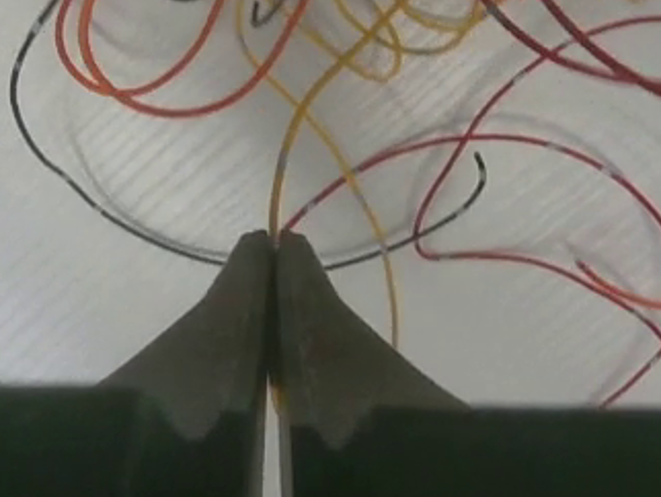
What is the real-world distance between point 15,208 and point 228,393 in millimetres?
155

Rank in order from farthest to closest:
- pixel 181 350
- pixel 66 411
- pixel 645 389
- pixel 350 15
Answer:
1. pixel 645 389
2. pixel 350 15
3. pixel 181 350
4. pixel 66 411

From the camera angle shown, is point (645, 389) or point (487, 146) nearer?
point (487, 146)

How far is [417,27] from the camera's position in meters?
0.197

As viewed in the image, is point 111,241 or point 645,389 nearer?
point 111,241

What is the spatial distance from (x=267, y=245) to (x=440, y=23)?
8.8 cm

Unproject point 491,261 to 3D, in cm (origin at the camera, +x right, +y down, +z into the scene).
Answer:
(4.4, 0.3, 22.4)

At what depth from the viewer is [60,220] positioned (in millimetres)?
215

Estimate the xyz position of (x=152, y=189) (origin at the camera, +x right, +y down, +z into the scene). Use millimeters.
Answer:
(-48, -16, 212)

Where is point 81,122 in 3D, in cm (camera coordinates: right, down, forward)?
(-6.5, -3.3, 20.4)

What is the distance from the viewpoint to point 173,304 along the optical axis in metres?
0.226

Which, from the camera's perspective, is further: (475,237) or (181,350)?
(475,237)

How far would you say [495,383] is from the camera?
23.9 cm

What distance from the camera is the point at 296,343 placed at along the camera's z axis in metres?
0.095

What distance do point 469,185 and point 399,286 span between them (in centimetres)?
3.4

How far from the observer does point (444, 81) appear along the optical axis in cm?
20.3

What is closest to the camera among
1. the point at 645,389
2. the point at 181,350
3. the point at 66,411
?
the point at 66,411

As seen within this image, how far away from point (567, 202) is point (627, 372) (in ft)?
0.186

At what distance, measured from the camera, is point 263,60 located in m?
0.199

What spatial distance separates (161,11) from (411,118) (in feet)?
0.227

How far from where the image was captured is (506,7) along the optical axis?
0.197 meters

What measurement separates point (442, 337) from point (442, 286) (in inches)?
0.63

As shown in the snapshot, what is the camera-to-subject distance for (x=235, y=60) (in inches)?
7.83
